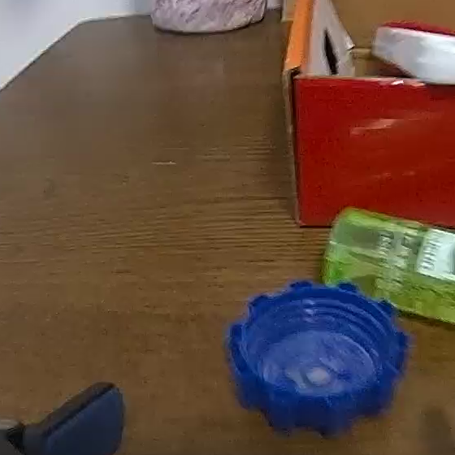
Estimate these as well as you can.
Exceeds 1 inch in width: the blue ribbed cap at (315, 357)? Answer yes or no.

yes

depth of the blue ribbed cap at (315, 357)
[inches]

7.3 inches

